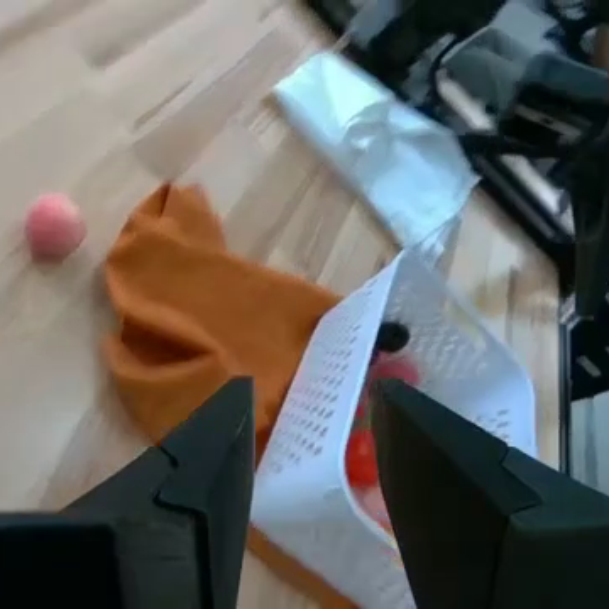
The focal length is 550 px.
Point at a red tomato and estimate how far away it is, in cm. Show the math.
Pixel: (361, 464)
Edge pixels: (357, 430), (363, 487)
Span in the image = sqrt((363 - 357)**2 + (487 - 430)**2) = 57 px
Physical span ~ 3.4 cm
Distance from the camera = focal length * physical span / span in the image = 550 * 3.4 / 57 = 32.8 cm
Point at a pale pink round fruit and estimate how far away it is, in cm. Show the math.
Pixel: (53, 222)
Edge pixels: (55, 193), (55, 259)
Span in the image = 259 - 193 = 66 px
Physical span ~ 3.6 cm
Distance from the camera = focal length * physical span / span in the image = 550 * 3.6 / 66 = 30.0 cm
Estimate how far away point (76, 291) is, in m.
0.312
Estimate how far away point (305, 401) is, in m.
0.323
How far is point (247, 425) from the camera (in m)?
0.090
